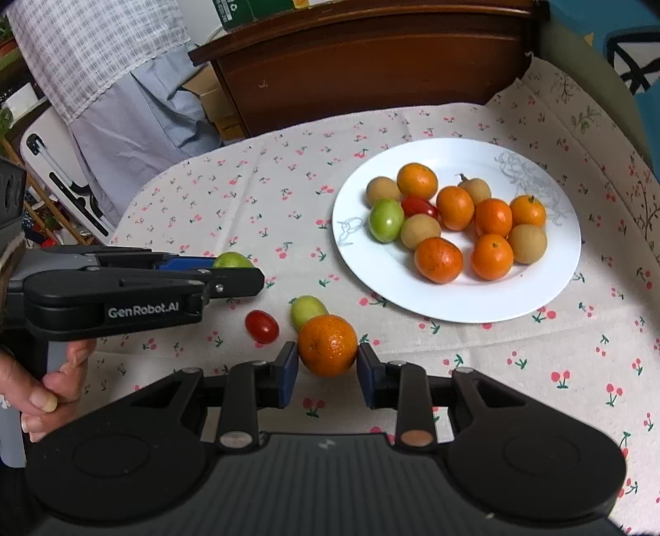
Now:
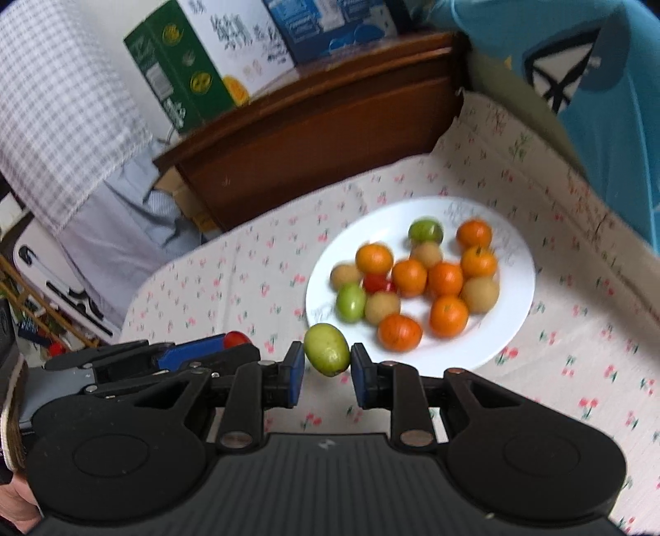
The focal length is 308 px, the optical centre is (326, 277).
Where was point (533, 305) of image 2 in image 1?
[575, 273]
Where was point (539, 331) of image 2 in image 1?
[578, 301]
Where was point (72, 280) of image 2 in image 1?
[77, 174]
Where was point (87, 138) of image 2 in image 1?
[122, 28]
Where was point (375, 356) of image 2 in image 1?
[405, 282]
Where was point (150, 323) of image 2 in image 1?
[151, 217]
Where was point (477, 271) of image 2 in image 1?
[527, 218]
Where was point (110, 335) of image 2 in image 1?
[106, 234]
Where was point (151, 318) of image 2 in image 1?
[153, 212]
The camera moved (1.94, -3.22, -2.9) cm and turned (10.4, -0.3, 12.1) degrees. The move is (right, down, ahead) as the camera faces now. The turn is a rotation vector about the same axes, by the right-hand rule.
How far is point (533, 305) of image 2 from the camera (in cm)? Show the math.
Same point in image 1: (575, 273)
Lens distortion: too large to triangulate
Estimated depth: about 20.0 cm
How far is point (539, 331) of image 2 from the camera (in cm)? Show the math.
Same point in image 1: (578, 301)
Lens distortion: too large to triangulate
Estimated depth: about 18.3 cm
